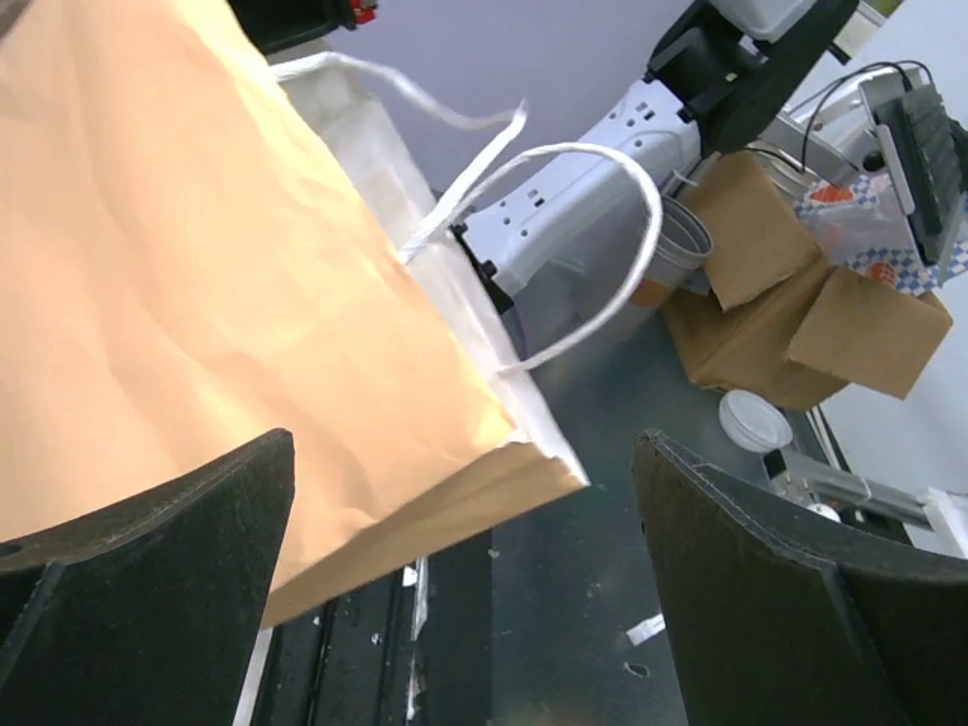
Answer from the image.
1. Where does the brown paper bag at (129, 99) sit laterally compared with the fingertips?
left by 10.7 centimeters
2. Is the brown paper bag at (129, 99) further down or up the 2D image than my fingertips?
up
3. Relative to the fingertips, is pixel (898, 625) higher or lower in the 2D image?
lower
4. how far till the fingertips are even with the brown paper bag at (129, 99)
10.4 centimeters
